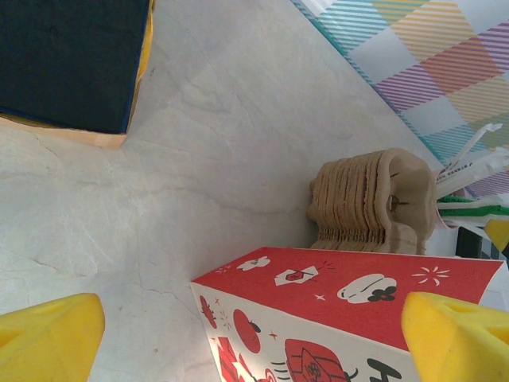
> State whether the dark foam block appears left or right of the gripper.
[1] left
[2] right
1
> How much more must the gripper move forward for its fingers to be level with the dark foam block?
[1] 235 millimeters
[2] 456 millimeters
1
